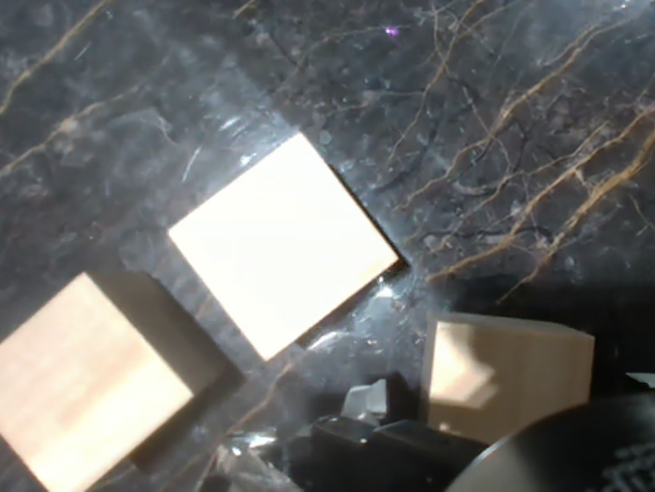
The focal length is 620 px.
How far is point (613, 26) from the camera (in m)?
0.24
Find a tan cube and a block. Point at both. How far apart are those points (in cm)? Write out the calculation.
Tan cube: at (508, 366), depth ≈ 18.0 cm
Block: at (109, 357), depth ≈ 18.2 cm
Offset across the image ≈ 11.7 cm
Depth offset = 18.2 − 18.0 = 0.2 cm
Distance = √(offset across the image² + depth offset²) = √(11.7² + 0.2²) = 11.7 cm
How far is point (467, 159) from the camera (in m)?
0.24
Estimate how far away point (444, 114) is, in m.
0.24
